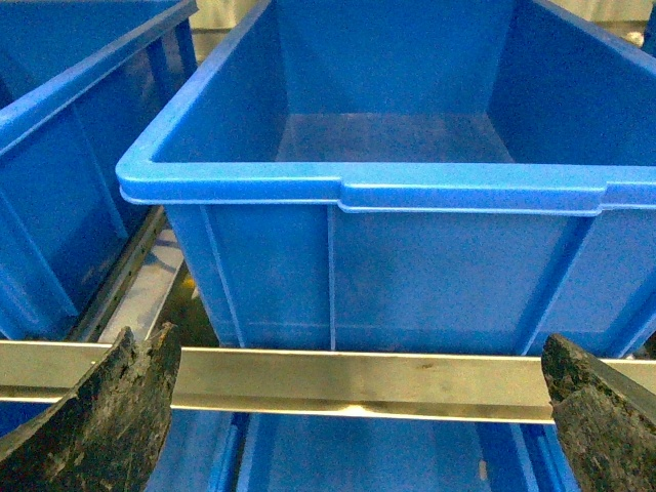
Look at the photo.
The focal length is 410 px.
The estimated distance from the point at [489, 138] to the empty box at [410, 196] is 452 mm.
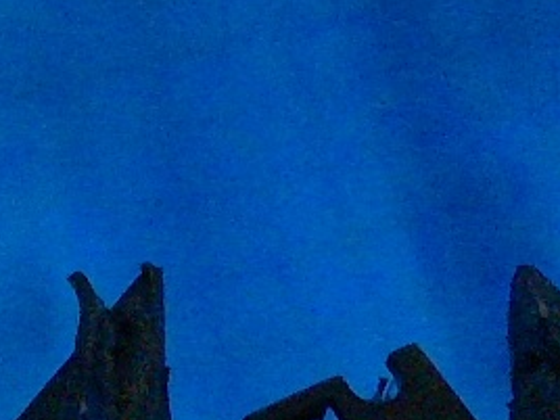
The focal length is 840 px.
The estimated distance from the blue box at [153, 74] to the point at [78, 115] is 26 mm.
